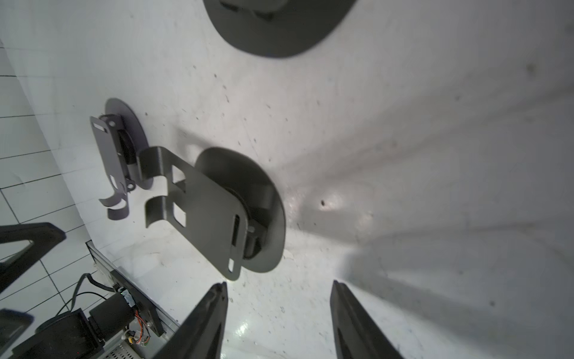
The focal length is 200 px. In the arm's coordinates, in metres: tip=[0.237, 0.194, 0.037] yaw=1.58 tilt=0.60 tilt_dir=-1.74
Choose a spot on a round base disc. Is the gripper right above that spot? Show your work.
Round base disc: at (230, 168)
Spot straight below the gripper: (304, 261)
Gap right in the picture ≈ -0.052 m
Gap up in the picture ≈ 0.043 m
Picture right, in the arm's axes = (cos(yaw), sin(yaw)) = (cos(1.58), sin(1.58)) = (-0.009, 1.000)
Picture up, in the arm's axes = (-sin(yaw), cos(yaw)) = (-1.000, -0.009)
Move = gap right · picture right + gap up · picture up = -0.052 · (-0.009, 1.000) + 0.043 · (-1.000, -0.009) = (-0.043, -0.052) m
Target = tip + move = (0.237, 0.194) + (-0.043, -0.052) = (0.194, 0.142) m
Length of the move = √((-0.043)² + (-0.052)²) = 0.067 m
Lined up (within 0.02 m)? 0.067 ≥ 0.02, so no
